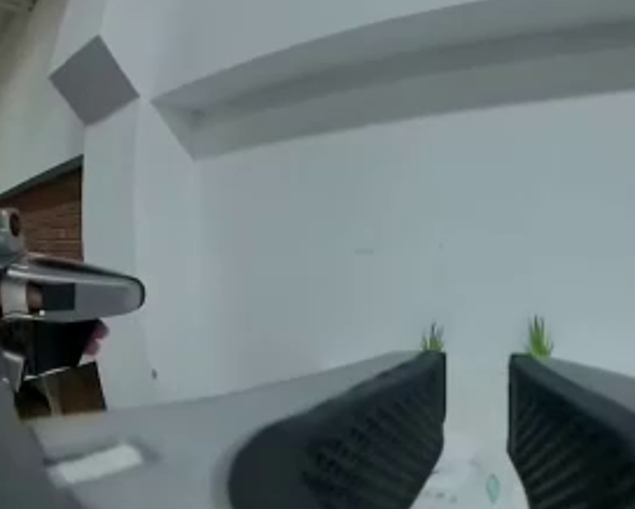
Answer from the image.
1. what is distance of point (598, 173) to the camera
About 51.2 cm.
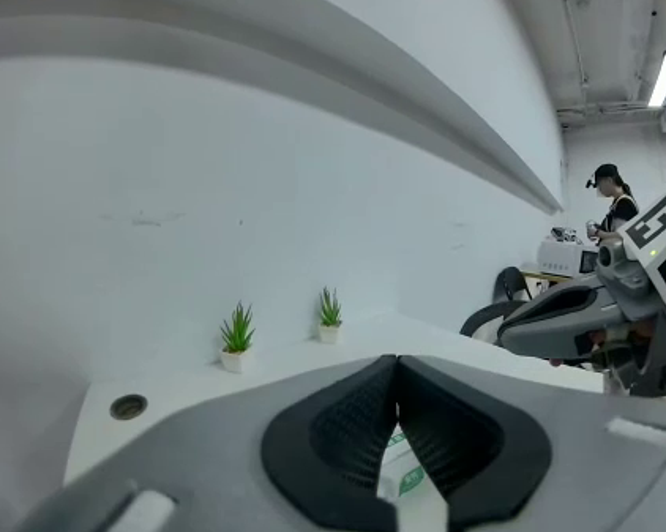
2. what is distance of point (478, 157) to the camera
About 102.4 cm.
